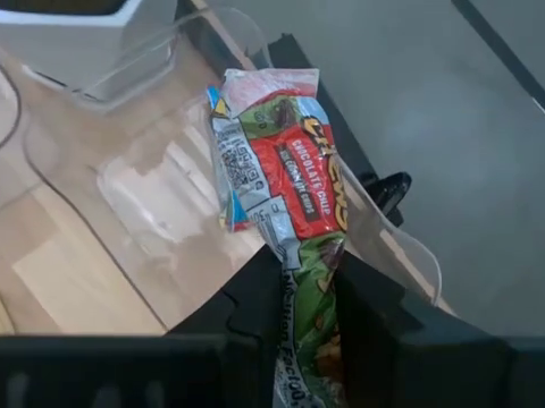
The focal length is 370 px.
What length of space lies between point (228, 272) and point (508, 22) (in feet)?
6.065

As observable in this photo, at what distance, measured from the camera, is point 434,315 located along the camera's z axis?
66 mm

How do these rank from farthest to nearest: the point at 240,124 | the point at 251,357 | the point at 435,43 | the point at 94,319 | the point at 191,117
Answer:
1. the point at 435,43
2. the point at 191,117
3. the point at 94,319
4. the point at 240,124
5. the point at 251,357

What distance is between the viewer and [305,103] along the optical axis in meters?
0.097

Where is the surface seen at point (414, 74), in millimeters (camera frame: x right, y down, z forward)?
(545, -499, 1420)

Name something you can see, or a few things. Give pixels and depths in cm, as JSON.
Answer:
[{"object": "wrapper", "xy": [296, 266], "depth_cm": 8.6}, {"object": "green-and-red granola bar", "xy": [278, 147], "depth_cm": 9.2}]

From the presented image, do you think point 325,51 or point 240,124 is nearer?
point 240,124

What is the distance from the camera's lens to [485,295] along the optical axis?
4.443 feet

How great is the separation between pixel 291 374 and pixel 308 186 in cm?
4.5

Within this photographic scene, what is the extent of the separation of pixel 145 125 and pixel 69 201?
0.091 m

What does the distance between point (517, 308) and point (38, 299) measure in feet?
5.141

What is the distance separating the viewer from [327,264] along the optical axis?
0.087 meters

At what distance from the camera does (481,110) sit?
1.463 meters

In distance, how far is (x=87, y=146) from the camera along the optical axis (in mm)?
309

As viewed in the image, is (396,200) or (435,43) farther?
(435,43)

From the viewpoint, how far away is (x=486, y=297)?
4.442 feet

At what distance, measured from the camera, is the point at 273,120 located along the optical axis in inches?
3.71

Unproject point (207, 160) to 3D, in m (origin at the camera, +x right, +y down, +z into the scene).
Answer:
(-0.059, -0.039, 0.329)
